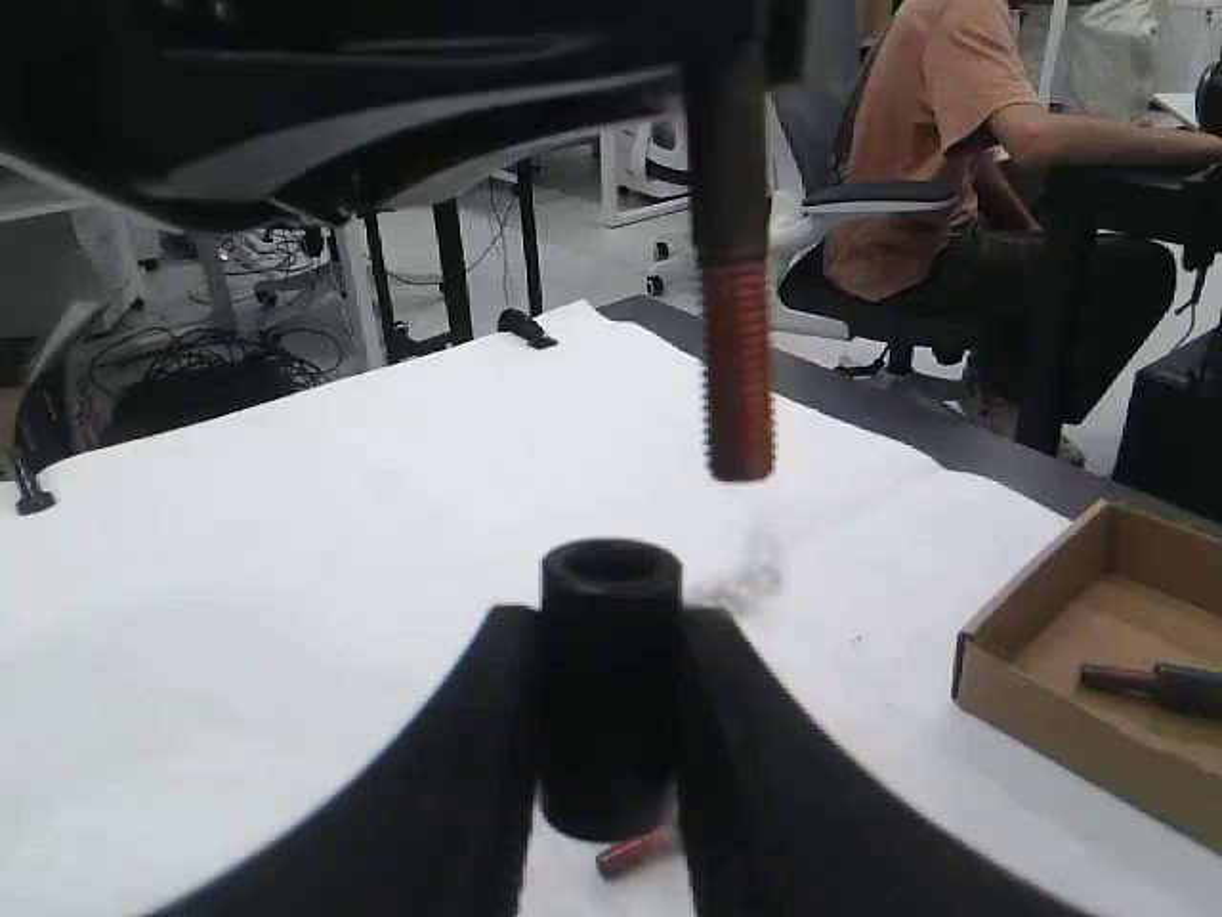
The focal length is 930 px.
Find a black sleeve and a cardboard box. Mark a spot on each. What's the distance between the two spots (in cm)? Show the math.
Black sleeve: pixel (611, 688), depth ≈ 10.6 cm
Cardboard box: pixel (1041, 642), depth ≈ 46.9 cm
Gap in the image plane ≈ 22.9 cm
Depth gap = 46.9 - 10.6 = 36.3 cm
Total distance = √(gap in the image plane² + depth gap²) = √(22.9² + 36.3²) = 42.9 cm
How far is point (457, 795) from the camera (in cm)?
7.5
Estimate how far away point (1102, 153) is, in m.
1.302
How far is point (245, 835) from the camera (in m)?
0.388
